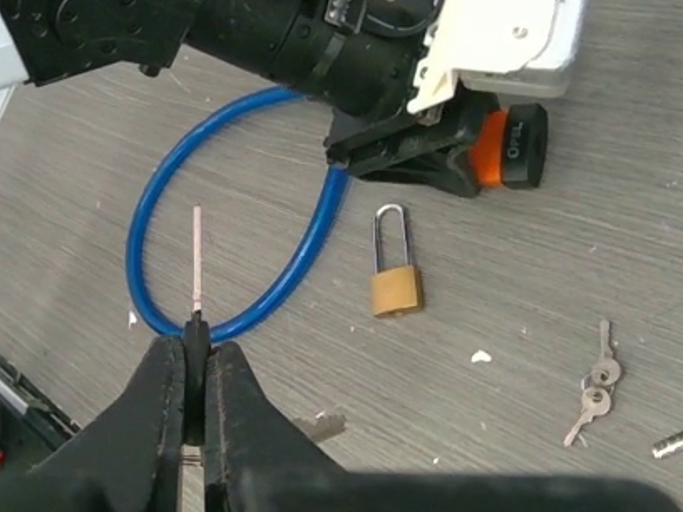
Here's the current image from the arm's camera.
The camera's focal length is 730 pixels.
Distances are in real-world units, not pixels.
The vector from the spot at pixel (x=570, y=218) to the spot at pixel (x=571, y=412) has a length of 10.4 cm.
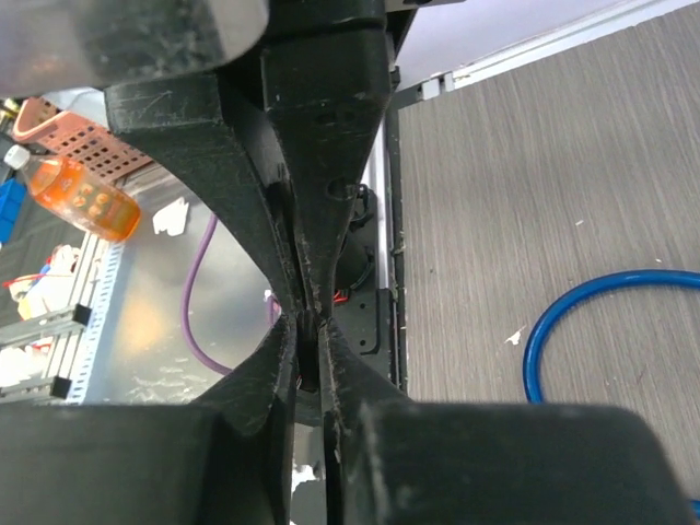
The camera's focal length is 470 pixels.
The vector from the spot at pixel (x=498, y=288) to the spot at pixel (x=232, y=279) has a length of 33.4 cm.
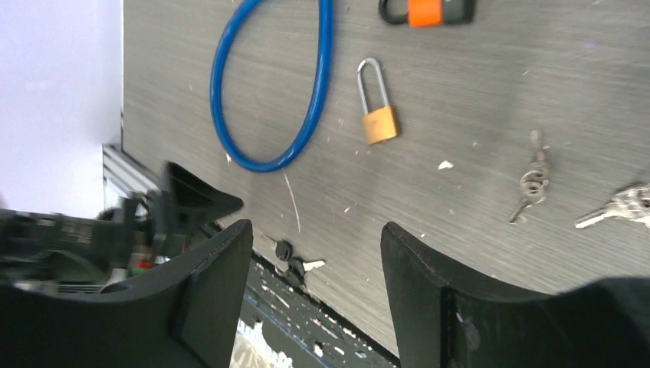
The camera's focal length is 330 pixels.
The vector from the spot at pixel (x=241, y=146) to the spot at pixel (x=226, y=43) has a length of 12.2 cm.
